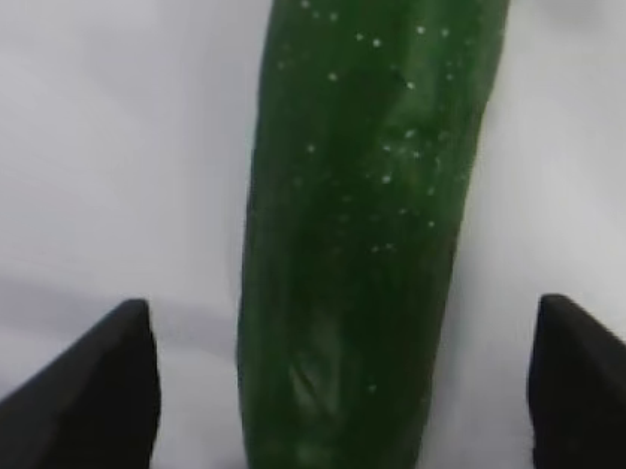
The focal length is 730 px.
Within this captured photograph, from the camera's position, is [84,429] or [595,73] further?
[595,73]

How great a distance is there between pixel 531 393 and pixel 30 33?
148 mm

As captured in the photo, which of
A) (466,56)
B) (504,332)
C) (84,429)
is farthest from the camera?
(504,332)

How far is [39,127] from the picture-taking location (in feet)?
0.63

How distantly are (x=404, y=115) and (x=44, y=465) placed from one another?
0.08m

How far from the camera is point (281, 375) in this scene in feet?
0.48

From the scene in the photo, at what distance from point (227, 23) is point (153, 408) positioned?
95mm

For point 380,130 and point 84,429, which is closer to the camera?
point 84,429

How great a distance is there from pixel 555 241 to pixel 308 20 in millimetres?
80

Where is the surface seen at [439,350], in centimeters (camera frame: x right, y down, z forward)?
(3.2, 2.9, 18.3)

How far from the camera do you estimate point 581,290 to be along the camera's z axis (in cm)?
17.1

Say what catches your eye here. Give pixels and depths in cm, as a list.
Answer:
- white bench (47, 87): 19.0 cm
- cucumber (374, 206): 13.3 cm

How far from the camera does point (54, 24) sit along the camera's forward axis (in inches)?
7.27

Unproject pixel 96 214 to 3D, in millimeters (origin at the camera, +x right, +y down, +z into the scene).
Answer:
(-57, -5, 196)

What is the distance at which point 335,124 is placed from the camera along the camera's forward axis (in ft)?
0.43

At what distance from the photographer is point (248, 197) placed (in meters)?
0.15

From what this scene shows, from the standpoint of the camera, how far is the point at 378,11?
0.12 m

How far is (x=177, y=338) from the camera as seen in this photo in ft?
0.66
